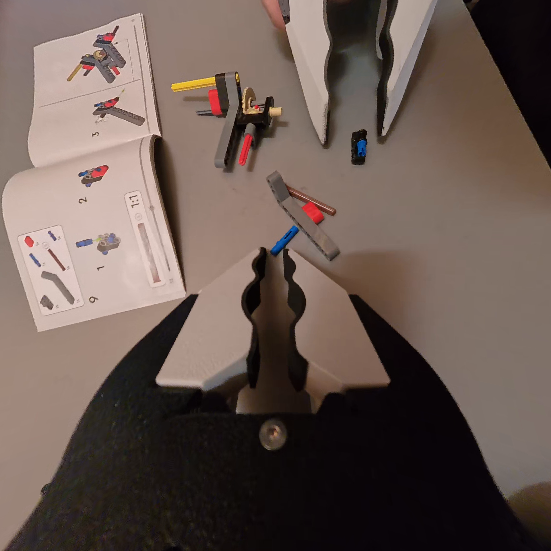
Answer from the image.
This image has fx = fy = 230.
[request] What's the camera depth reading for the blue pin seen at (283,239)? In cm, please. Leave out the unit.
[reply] 15.2
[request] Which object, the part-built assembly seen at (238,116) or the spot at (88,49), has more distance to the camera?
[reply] spot at (88,49)
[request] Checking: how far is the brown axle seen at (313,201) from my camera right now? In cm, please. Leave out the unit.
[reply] 15.5
